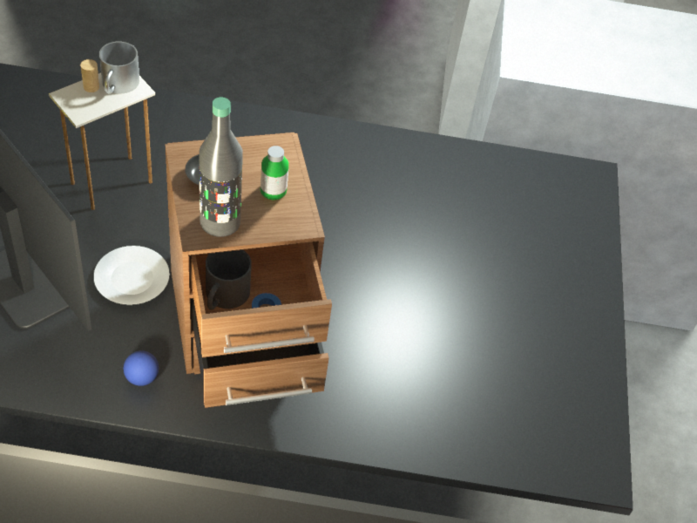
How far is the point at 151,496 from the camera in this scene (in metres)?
1.944

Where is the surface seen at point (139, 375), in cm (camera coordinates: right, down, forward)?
(-42.9, 23.4, 219.2)

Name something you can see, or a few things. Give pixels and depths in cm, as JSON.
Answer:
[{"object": "mug", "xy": [227, 269], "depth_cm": 208.2}, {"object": "bottle", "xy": [274, 173], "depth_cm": 199.7}]

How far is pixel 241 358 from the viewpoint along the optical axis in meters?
2.135

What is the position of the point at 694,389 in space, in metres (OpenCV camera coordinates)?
(1.083, 0.399, 3.332)

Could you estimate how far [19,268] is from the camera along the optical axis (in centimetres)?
227.8

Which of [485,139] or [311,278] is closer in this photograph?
[311,278]

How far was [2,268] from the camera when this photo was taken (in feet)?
7.818

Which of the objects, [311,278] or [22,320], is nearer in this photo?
[311,278]

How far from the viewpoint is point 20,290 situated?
235.1 cm

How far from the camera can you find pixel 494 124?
9.477ft

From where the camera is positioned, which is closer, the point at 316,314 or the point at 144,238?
the point at 316,314

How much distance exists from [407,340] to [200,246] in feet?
2.023

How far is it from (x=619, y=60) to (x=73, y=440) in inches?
72.20

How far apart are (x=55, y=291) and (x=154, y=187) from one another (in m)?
0.382

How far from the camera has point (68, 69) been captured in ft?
12.963

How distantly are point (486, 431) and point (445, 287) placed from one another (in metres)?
0.386

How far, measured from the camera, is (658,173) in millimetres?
2953
